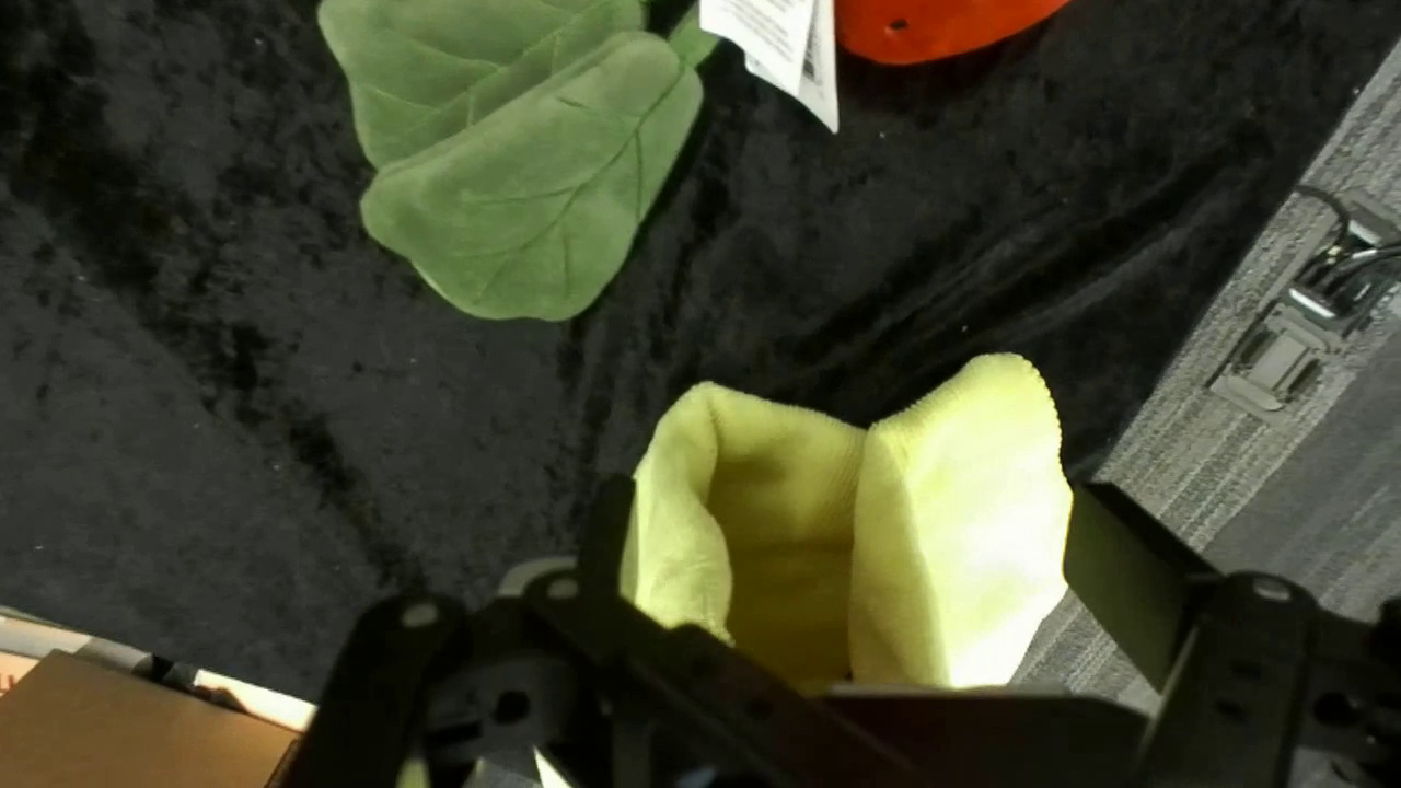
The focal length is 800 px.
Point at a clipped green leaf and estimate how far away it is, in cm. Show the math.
Pixel: (512, 206)
Opposite edges: (422, 275), (694, 117)
Span in pixels = √((694 − 422)² + (275 − 117)²) = 315 px
Physical span ≈ 7.6 cm
Depth = focal length × physical span ÷ span in pixels = 800 × 7.6 ÷ 315 = 19.3 cm
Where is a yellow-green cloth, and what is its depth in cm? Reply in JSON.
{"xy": [906, 548], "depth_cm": 20.9}
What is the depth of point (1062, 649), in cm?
135.0
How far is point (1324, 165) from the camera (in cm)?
103.8
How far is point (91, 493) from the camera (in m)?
0.250
